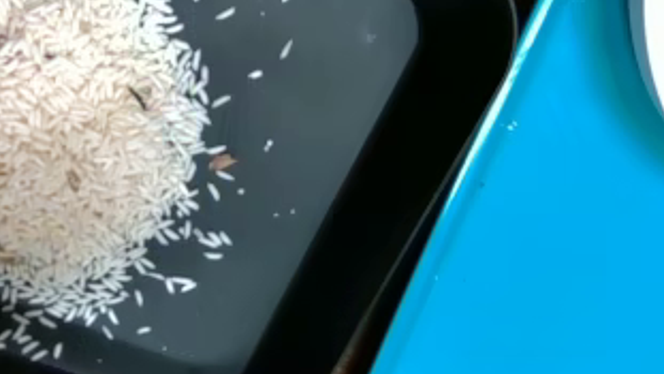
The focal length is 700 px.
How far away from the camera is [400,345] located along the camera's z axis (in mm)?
266

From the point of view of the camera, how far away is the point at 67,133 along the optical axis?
0.659ft

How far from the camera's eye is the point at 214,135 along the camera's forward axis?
0.738ft

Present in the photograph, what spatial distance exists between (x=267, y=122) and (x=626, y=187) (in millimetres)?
135

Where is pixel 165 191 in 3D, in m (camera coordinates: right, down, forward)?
(-0.055, 0.001, 0.224)

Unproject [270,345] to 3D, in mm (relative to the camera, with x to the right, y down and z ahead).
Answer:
(-23, 58, 250)

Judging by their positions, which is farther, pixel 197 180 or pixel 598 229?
pixel 598 229

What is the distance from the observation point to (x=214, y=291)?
24.1 cm

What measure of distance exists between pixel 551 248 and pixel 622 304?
0.042 meters

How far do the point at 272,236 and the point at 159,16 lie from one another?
8.2 centimetres

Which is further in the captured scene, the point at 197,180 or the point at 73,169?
the point at 197,180

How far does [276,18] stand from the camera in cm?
22.1

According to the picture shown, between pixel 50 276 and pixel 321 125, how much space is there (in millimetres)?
104

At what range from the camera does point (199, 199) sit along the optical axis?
0.230m

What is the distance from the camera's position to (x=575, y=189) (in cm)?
26.8

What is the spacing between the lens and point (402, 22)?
233 millimetres

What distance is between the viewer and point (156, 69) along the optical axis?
211mm

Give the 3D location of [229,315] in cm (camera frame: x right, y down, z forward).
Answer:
(-3.7, 4.6, 24.5)

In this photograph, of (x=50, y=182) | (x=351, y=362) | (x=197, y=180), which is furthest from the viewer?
(x=351, y=362)

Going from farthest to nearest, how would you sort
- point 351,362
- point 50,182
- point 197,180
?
point 351,362 > point 197,180 > point 50,182

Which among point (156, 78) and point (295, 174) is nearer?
point (156, 78)

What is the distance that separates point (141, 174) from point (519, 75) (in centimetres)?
12.8

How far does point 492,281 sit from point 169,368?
12.4cm
